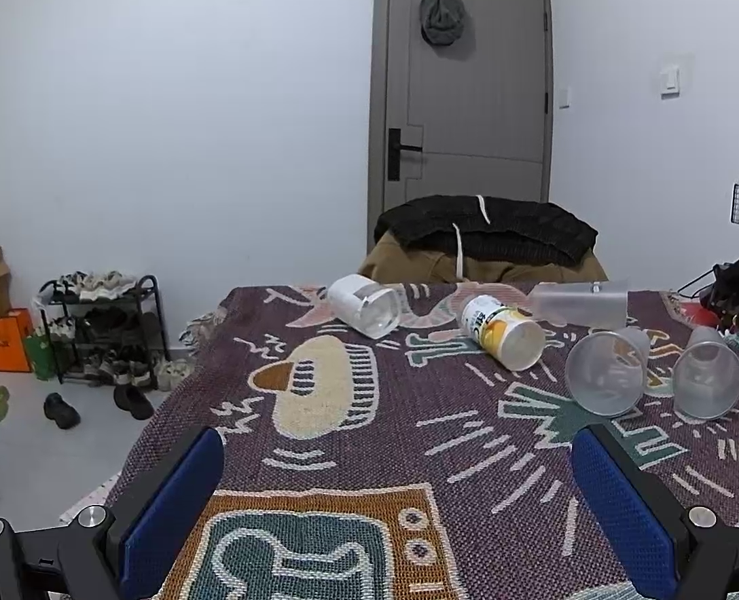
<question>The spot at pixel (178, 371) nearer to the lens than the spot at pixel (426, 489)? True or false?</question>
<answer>False</answer>
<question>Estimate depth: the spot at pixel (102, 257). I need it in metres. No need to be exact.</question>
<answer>Around 1.8 m</answer>
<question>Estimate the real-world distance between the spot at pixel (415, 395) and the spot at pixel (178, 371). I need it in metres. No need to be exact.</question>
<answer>Around 1.7 m</answer>
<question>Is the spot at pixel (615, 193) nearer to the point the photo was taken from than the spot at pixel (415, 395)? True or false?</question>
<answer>False</answer>
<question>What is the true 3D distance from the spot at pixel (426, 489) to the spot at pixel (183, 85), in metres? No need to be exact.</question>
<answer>Around 2.0 m</answer>
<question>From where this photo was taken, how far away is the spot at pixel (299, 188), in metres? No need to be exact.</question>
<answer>Around 1.8 m</answer>
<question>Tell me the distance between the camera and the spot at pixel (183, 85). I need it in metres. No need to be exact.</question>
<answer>Around 1.6 m</answer>
